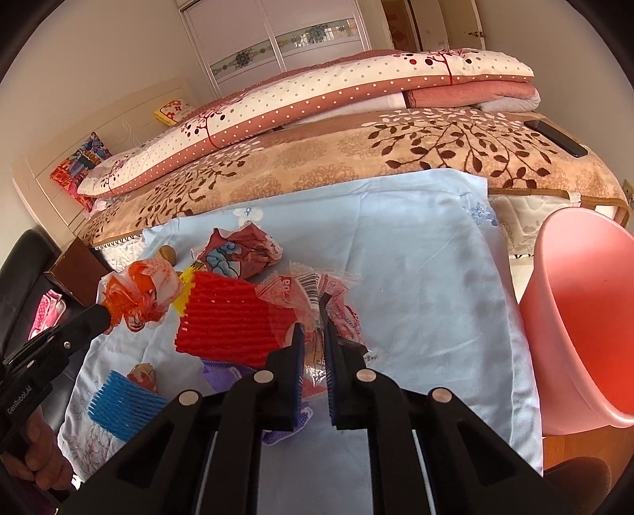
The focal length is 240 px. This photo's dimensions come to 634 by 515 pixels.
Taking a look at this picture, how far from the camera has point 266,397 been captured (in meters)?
0.072

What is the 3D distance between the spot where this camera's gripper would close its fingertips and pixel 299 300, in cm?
2.2

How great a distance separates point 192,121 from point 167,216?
0.348 meters

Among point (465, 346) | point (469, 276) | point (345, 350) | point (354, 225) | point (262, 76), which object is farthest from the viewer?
point (262, 76)

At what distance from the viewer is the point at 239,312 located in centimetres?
15.3

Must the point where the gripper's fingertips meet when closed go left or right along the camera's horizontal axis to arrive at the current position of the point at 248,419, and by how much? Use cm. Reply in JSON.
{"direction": "left", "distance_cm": 2.0}

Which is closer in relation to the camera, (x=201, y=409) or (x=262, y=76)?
(x=201, y=409)

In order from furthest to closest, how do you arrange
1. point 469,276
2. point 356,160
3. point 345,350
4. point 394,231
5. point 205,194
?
point 205,194 → point 356,160 → point 394,231 → point 469,276 → point 345,350

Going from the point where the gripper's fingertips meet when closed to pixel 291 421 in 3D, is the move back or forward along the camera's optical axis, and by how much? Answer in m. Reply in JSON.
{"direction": "back", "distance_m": 0.066}

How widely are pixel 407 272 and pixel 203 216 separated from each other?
29.6 centimetres

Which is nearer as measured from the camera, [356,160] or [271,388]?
[271,388]

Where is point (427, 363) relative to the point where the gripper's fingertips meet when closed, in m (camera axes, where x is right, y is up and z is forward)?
(0.075, -0.027, 0.016)

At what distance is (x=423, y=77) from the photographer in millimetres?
353

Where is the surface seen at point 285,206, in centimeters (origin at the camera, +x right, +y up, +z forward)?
(-3.7, 7.9, 29.7)

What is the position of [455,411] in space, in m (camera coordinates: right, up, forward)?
(0.043, -0.043, 0.056)

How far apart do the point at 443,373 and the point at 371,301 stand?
3.23 inches

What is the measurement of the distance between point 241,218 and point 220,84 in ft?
9.221

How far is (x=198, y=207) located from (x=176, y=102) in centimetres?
181.7

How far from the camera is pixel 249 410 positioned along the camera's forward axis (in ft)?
0.202

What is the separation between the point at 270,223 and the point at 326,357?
0.759ft

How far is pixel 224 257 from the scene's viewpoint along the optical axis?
0.682 feet

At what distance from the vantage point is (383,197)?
0.843ft

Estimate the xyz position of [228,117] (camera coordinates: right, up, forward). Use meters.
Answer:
(-0.221, 0.388, 0.510)

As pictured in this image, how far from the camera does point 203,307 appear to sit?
0.144 meters

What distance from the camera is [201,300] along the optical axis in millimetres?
146

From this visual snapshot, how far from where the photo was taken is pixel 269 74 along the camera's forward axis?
189.6 centimetres

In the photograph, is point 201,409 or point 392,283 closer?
point 201,409
